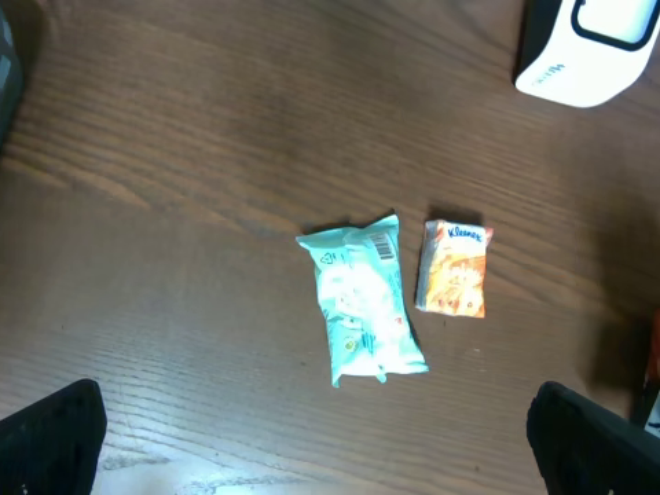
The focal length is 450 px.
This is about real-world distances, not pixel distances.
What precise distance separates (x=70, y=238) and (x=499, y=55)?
0.395m

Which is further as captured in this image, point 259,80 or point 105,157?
point 259,80

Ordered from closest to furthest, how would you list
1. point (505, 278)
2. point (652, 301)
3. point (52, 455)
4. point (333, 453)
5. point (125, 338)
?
point (52, 455), point (125, 338), point (333, 453), point (505, 278), point (652, 301)

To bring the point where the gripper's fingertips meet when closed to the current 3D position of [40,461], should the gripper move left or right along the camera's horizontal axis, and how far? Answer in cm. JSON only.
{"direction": "left", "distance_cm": 4.7}

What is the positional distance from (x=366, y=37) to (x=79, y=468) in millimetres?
379

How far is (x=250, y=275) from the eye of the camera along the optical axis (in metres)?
0.352

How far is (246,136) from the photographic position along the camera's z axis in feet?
1.170

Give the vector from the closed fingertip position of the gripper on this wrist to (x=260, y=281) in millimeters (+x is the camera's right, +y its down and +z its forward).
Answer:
(-51, -7, 258)

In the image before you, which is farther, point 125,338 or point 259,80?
point 259,80

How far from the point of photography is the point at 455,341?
0.385m

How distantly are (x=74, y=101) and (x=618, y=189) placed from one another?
47.8 centimetres

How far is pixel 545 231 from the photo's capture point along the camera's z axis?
408mm

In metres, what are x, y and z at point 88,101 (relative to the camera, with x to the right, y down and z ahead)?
(-0.185, -0.112, 0.333)

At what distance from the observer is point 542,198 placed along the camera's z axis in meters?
0.409

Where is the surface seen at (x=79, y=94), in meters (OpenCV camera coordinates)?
(-0.192, -0.117, 0.332)

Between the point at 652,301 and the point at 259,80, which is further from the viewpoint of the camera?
the point at 652,301

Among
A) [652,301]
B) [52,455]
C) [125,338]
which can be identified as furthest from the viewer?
[652,301]

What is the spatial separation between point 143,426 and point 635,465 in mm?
337

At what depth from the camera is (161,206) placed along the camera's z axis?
1.117 ft

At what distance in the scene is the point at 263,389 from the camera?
0.349 meters

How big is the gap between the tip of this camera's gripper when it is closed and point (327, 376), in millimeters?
274

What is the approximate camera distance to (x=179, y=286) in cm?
34.0

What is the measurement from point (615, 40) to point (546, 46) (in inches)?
2.06

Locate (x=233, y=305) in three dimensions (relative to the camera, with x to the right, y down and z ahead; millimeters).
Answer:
(-76, 46, 348)

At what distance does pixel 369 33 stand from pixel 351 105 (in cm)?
6.6

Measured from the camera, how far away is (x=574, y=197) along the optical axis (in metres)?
0.417

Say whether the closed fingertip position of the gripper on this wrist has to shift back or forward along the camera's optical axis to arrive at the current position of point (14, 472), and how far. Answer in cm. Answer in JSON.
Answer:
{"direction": "back", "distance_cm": 2.6}
